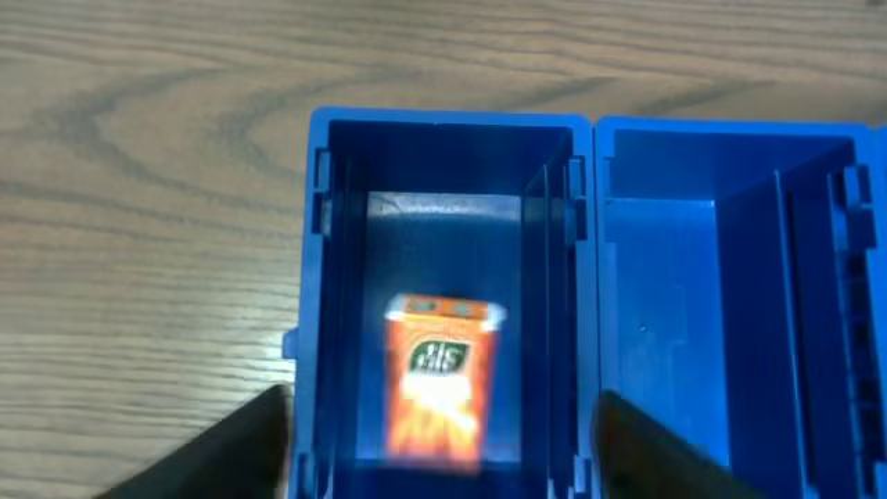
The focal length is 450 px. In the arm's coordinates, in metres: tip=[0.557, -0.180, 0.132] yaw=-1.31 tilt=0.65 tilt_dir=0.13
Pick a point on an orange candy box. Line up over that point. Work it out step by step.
Orange candy box: at (442, 388)
Where the gripper would land: (425, 378)
Gap right in the image ≈ 0.007 m
Gap up in the image ≈ -0.003 m
Image right, in the arm's axes = (cos(yaw), sin(yaw)) = (cos(-1.31), sin(-1.31)) = (0.258, -0.966)
Image up, in the arm's axes = (-sin(yaw), cos(yaw)) = (0.966, 0.258)
Move = gap right * image right + gap up * image up = 0.007 * (0.258, -0.966) + (-0.003) * (0.966, 0.258) = (-0.001, -0.008) m
Goal = tip + move = (0.557, -0.180) + (-0.001, -0.008) = (0.556, -0.188) m
Length of the move = sqrt((-0.001)^2 + (-0.008)^2) = 0.008 m
Lined up before moving (within 0.02 m)? 0.008 < 0.02, so yes
